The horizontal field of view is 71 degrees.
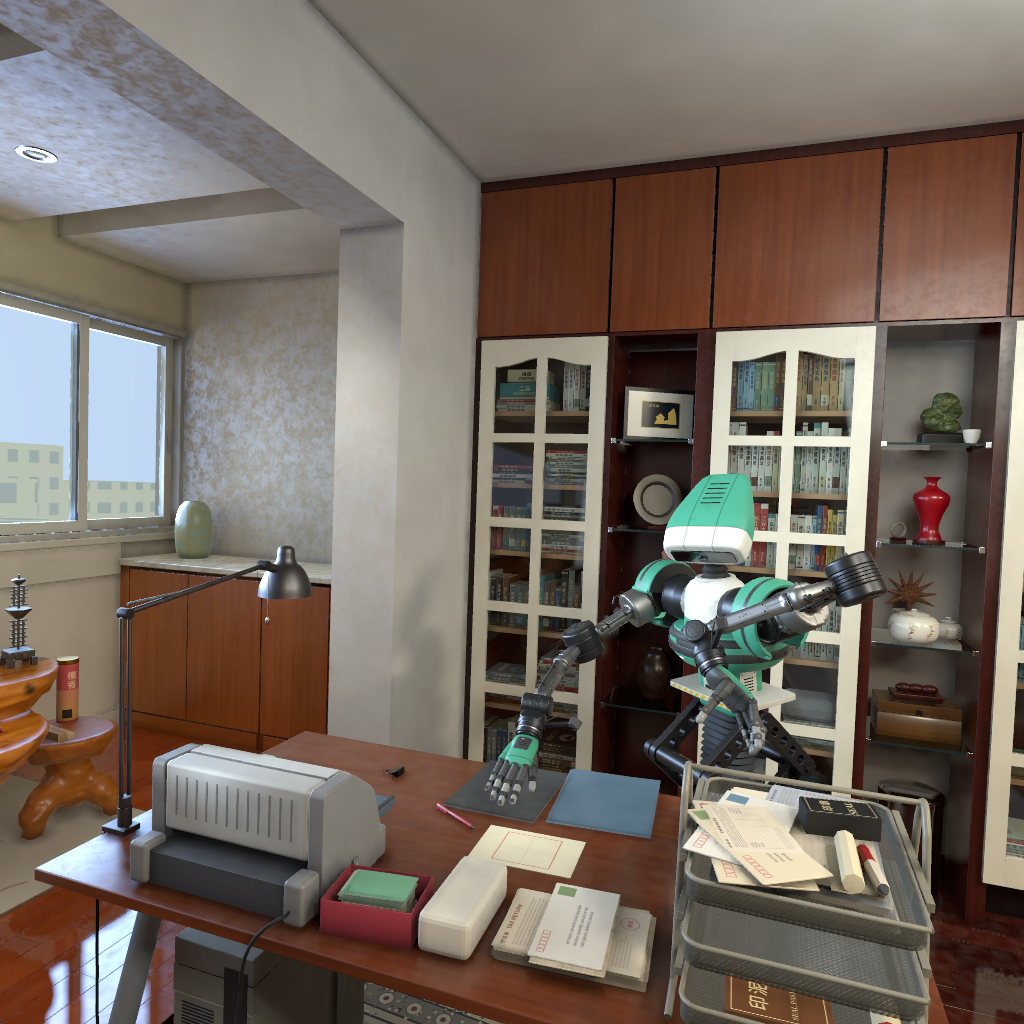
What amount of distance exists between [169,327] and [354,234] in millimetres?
1833

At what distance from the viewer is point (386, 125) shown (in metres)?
2.295

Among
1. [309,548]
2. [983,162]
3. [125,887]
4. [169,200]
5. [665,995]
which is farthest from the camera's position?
[309,548]

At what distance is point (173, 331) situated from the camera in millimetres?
3846

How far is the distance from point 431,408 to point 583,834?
1660 millimetres

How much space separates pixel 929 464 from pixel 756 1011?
7.916ft

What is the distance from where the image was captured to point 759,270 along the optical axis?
8.693 ft

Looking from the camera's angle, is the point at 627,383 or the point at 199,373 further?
the point at 199,373

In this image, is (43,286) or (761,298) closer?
(761,298)

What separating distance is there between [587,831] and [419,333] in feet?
5.756

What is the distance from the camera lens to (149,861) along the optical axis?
1.237m

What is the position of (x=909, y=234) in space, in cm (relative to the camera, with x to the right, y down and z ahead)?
(136.7, -95.4, 248.2)

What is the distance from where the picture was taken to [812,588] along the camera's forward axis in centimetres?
144.5

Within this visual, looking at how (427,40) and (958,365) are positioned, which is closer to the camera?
(427,40)

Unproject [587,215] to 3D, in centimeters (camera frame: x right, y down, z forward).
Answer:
(29.9, -117.6, 286.3)

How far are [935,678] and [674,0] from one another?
97.63 inches

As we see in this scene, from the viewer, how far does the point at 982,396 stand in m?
2.575

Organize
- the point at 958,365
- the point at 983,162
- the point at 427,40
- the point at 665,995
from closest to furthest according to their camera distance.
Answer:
the point at 665,995
the point at 427,40
the point at 983,162
the point at 958,365

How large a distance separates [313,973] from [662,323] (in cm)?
233.7

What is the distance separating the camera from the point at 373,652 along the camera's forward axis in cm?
251.0

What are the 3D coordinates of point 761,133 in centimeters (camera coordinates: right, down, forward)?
(87.1, -132.1, 251.9)

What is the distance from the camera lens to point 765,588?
167.4cm

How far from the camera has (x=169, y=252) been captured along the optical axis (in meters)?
3.430
